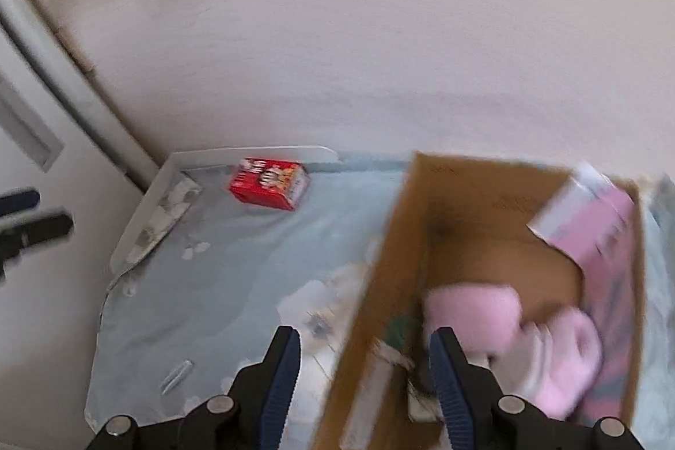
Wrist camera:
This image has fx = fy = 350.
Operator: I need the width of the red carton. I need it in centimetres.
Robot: 5.5 cm
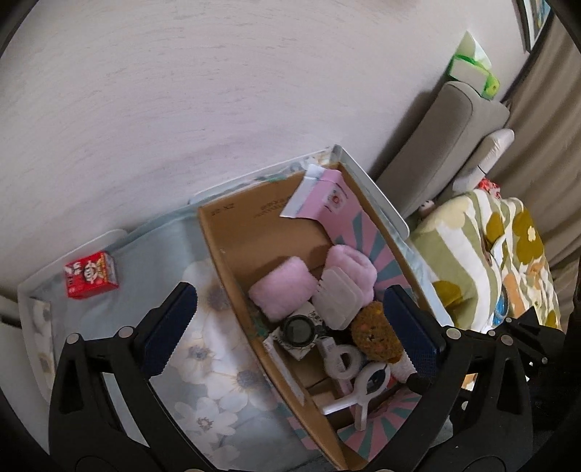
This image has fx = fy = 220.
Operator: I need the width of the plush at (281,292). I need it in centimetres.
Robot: 7.7 cm
